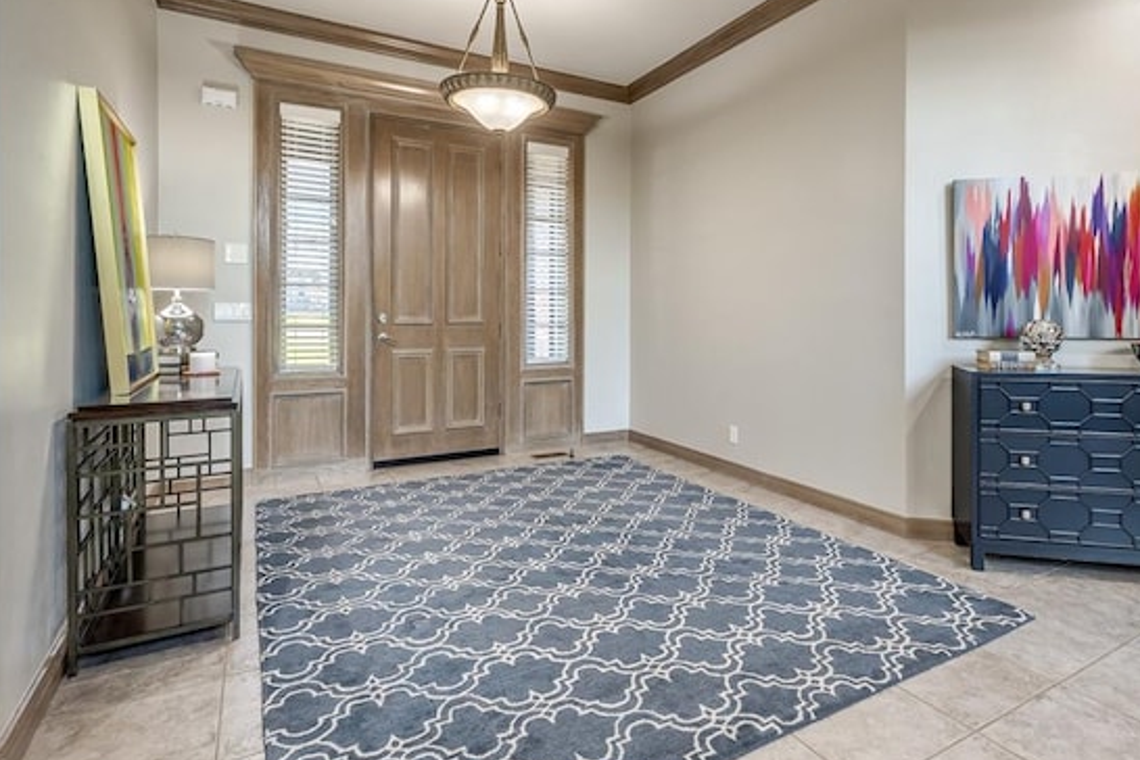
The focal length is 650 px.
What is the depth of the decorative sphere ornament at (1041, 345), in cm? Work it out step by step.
Edge pixels: (1041, 318), (1041, 364)
Real size ≈ 21.6 cm
Size in the image = 364 − 318 = 46 px
Depth = focal length × real size / size in the image = 650 × 21.6 / 46 = 305.2 cm
